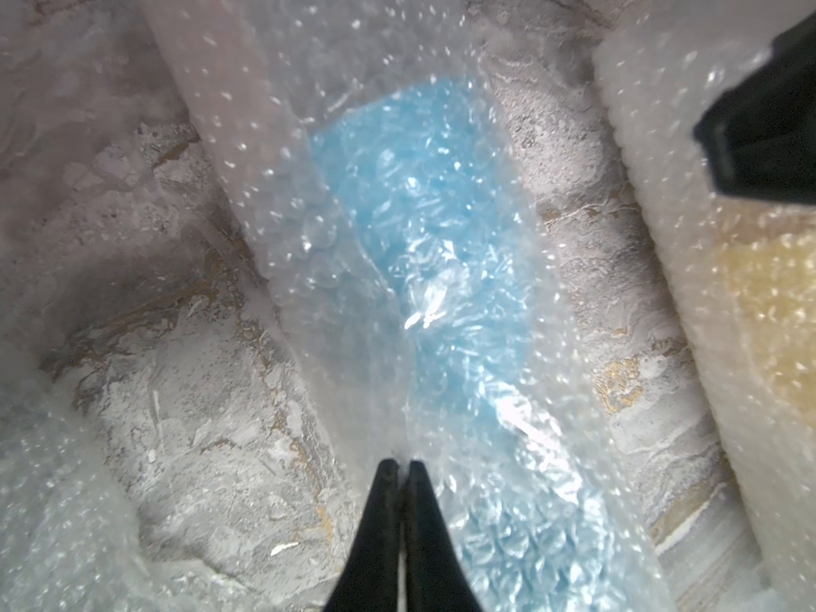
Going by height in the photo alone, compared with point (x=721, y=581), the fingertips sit higher.
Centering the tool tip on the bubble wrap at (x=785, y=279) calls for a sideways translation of 133 mm right.
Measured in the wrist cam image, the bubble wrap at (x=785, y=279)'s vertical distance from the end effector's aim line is 37 mm up.
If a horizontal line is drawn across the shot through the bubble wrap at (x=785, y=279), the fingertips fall below it.
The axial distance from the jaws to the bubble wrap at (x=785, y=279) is 47 mm.
